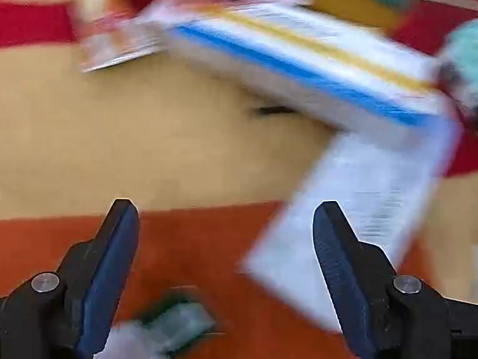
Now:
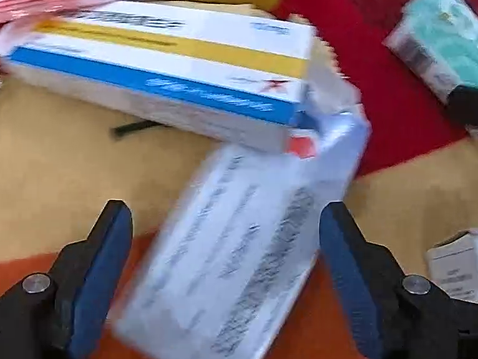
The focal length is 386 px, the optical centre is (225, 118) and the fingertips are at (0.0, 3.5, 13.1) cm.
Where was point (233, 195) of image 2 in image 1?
[351, 177]
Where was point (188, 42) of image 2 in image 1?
[338, 50]
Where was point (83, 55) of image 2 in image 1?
[249, 43]
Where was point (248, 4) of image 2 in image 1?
[376, 27]
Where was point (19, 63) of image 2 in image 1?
[183, 36]
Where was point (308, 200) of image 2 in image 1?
[408, 187]
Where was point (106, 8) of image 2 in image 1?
[264, 6]
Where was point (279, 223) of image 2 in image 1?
[382, 206]
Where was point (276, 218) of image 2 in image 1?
[380, 201]
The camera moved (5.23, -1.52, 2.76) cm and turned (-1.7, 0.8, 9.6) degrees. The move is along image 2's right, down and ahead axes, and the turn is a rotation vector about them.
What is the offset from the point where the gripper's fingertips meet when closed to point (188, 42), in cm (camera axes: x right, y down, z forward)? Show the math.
In image 1: (338, 50)
Lens distortion: small
Without the rotation = (338, 50) rotated by (1.7, -0.8, -9.6) degrees = (319, 21)
Shift in x = 319 - 188 = 131 px
Pixels from centre = 319 - 225 = 94 px
Depth = (focal length * move right - pixels from centre * move ahead) / shift = (386 * 5.23 - 94 * 2.76) / 131 = (2018.78 - 259.44) / 131 = 1759.34 / 131 = 13.4 cm
Right of the camera = (x - centre x) * depth / focal length = (188 - 225) * 13.4 / 386 = -1.3 cm
Down from the camera = (y - centre y) * depth / focal length = (42 - 118) * 13.4 / 386 = -2.6 cm
Offset = (right, down, depth) - fingertips = (-1.3, -2.6, 13.4) - (0.0, 3.5, 13.1) = (-1.3, -6.1, 0.3) cm
Between the fingers? no
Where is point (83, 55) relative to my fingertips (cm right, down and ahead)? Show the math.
In image 1: (249, 43)
Lens distortion: small
Without the rotation = (249, 43) rotated by (1.7, -0.8, -9.6) degrees = (230, 29)
Shift in x = 230 - 83 = 147 px
Pixels from centre = 230 - 225 = 5 px
Depth = (focal length * move right - pixels from centre * move ahead) / shift = (386 * 5.23 - 5 * 2.76) / 147 = (2018.78 - 13.8) / 147 = 2004.98 / 147 = 13.6 cm
Right of the camera ~ -5.3 cm
Down from the camera ~ -2.3 cm
Offset = (right, down, depth) - fingertips = (-5.3, -2.3, 13.6) - (0.0, 3.5, 13.1) = (-5.3, -5.8, 0.5) cm
Between the fingers? no
